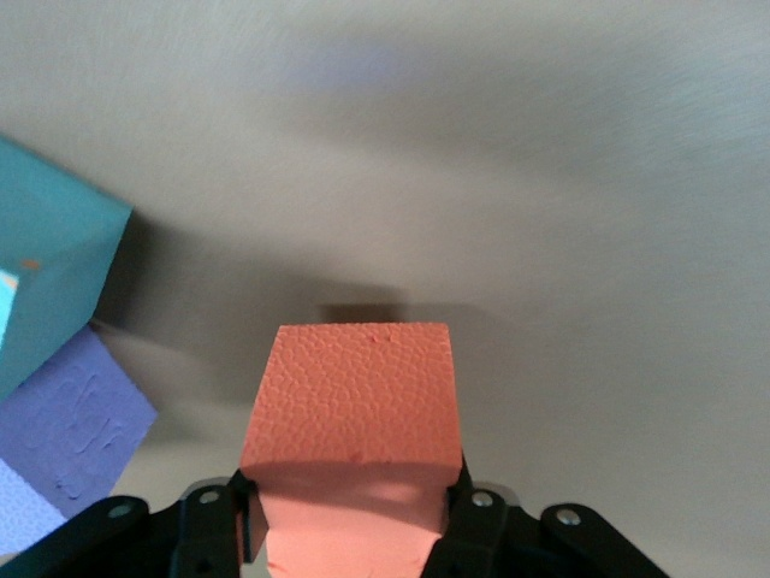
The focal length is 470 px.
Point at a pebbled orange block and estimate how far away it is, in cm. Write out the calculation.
Pixel: (351, 456)
Opposite edges: (243, 450), (461, 450)
Size in pixels = 461 - 243 = 218 px
Physical size ~ 5.8 cm
Distance from the camera = focal length * physical size / size in pixels = 470 * 5.8 / 218 = 12.5 cm
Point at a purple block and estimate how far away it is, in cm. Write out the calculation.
Pixel: (76, 420)
Opposite edges: (23, 476), (129, 380)
Size in pixels = sqrt((129 - 23)**2 + (476 - 380)**2) = 143 px
Physical size ~ 5.6 cm
Distance from the camera = focal length * physical size / size in pixels = 470 * 5.6 / 143 = 18.4 cm
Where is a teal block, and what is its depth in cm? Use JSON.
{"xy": [63, 228], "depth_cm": 14.4}
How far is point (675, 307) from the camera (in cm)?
18.8
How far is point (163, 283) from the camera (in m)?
0.187
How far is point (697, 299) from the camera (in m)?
0.186
